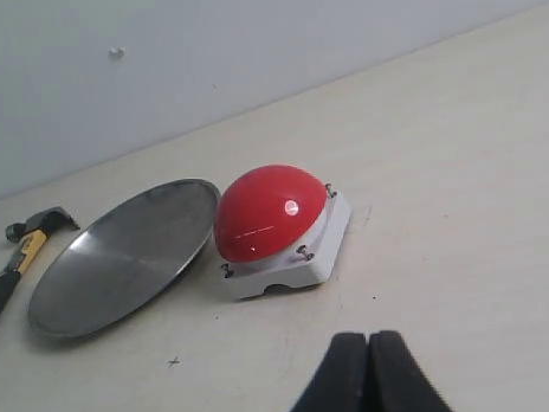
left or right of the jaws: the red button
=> left
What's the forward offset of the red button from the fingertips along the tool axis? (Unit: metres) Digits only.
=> 0.285
